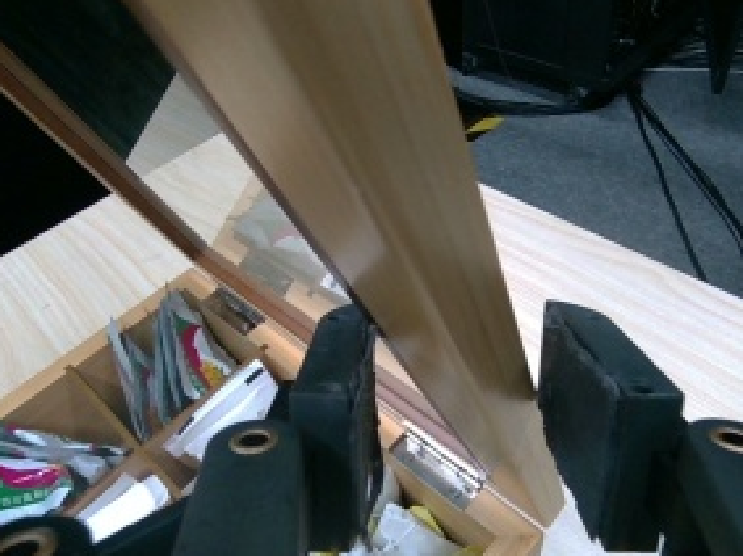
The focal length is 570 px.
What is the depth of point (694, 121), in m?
1.548
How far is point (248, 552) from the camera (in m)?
0.051
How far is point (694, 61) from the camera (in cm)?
173.2
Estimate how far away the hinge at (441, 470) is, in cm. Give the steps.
True size ≈ 3.6 cm
Edges: (400, 440), (474, 495)
Size in the image = √((474 - 400)² + (495 - 440)²) = 92 px
Distance = focal length · true size / size in the image = 570 · 3.6 / 92 = 22.3 cm
